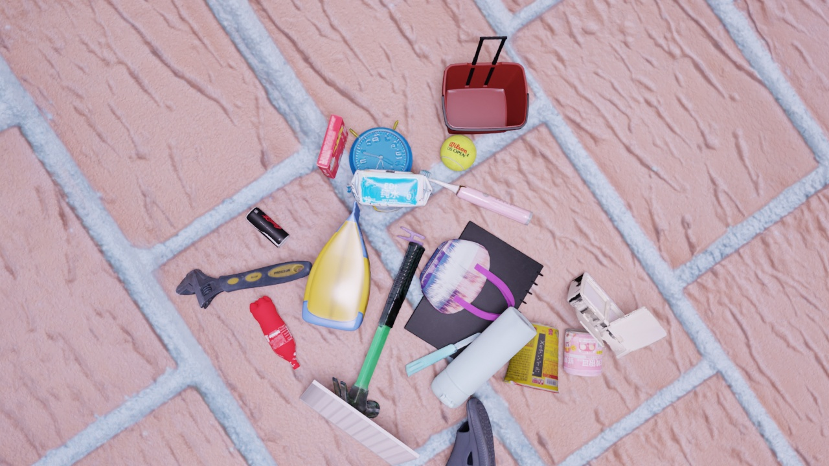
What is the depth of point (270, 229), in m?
1.055
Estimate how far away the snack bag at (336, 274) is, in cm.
101.2
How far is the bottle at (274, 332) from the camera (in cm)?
106.1
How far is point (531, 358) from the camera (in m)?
1.008
